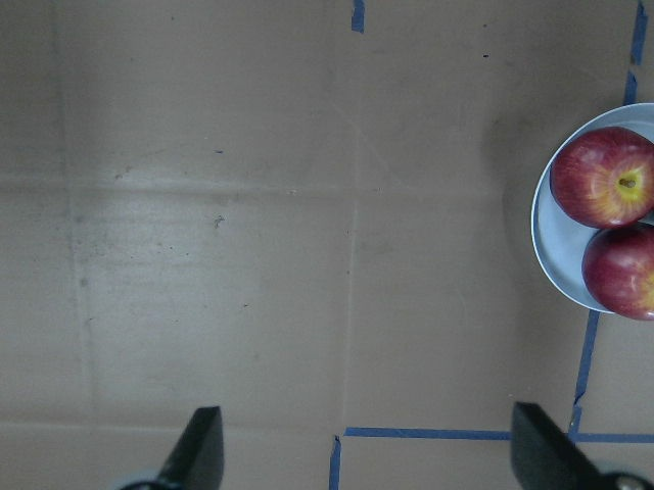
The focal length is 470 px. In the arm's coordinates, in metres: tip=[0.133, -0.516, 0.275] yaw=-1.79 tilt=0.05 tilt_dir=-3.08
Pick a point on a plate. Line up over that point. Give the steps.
Plate: at (559, 239)
Going straight down, the gripper lands at: (340, 263)
Gap right in the image ≈ 0.196 m
Gap up in the image ≈ 0.018 m
Image right, in the arm's axes = (cos(yaw), sin(yaw)) = (cos(-1.79), sin(-1.79)) = (-0.217, -0.976)
Image up, in the arm's axes = (-sin(yaw), cos(yaw)) = (0.976, -0.217)
Move = gap right × image right + gap up × image up = 0.196 × (-0.217, -0.976) + 0.018 × (0.976, -0.217) = (-0.025, -0.195) m
Target = tip + move = (0.133, -0.516) + (-0.025, -0.195) = (0.108, -0.711) m
Length of the move = √((-0.025)² + (-0.195)²) = 0.197 m
Lined up to begin with (within 0.02 m)? 0.197 ≥ 0.02, so no
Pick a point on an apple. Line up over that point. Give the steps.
Apple: at (603, 173)
Going straight down, the gripper lands at: (340, 263)
Gap right in the image ≈ 0.194 m
Gap up in the image ≈ 0.077 m
Image right, in the arm's axes = (cos(yaw), sin(yaw)) = (cos(-1.79), sin(-1.79)) = (-0.217, -0.976)
Image up, in the arm's axes = (-sin(yaw), cos(yaw)) = (0.976, -0.217)
Move = gap right × image right + gap up × image up = 0.194 × (-0.217, -0.976) + 0.077 × (0.976, -0.217) = (0.033, -0.206) m
Target = tip + move = (0.133, -0.516) + (0.033, -0.206) = (0.166, -0.722) m
Length of the move = √(0.033² + (-0.206)²) = 0.209 m
Lined up to begin with (within 0.02 m)? 0.209 ≥ 0.02, so no
